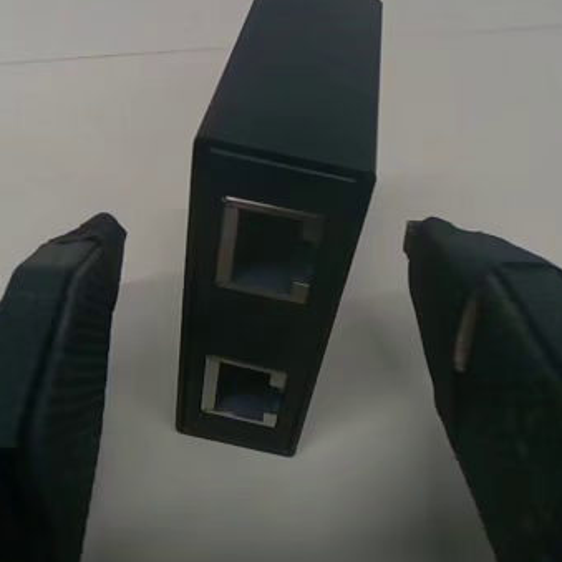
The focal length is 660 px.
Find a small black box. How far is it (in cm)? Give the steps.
Position in the image: (284, 116)
Edge pixels: (189, 196), (360, 233)
Size in the image = sqrt((360 - 189)^2 + (233 - 196)^2) = 175 px
Physical size ≈ 2.1 cm
Distance from the camera = focal length * physical size / size in the image = 660 * 2.1 / 175 = 7.9 cm
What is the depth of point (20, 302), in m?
0.073
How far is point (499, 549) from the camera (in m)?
0.071
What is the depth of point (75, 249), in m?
0.089
